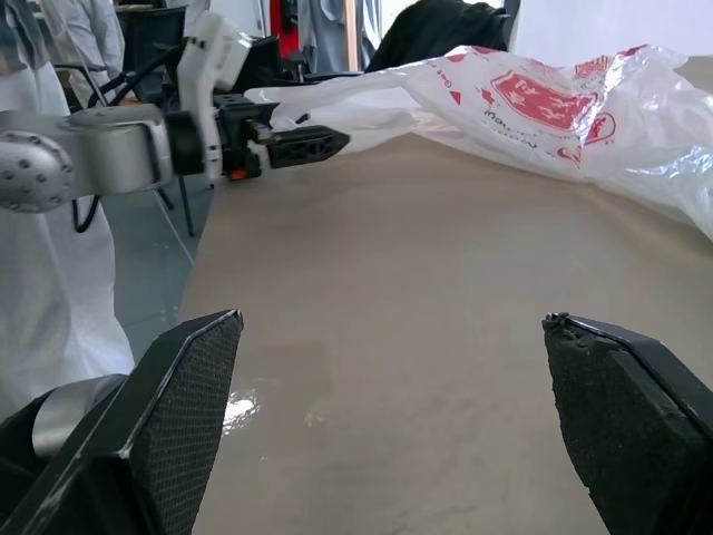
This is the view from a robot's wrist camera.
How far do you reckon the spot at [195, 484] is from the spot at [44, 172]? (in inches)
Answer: Best guess: 11.1 in.
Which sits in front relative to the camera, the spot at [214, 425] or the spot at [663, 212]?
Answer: the spot at [214, 425]
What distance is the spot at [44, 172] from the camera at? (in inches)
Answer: Roughly 10.9 in.
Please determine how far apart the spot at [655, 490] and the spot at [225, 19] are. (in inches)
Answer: It comes to 13.1 in.
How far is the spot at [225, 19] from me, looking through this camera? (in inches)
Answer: Roughly 11.6 in from the viewpoint.
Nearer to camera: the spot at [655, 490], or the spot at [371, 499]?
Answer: The spot at [655, 490] is nearer.
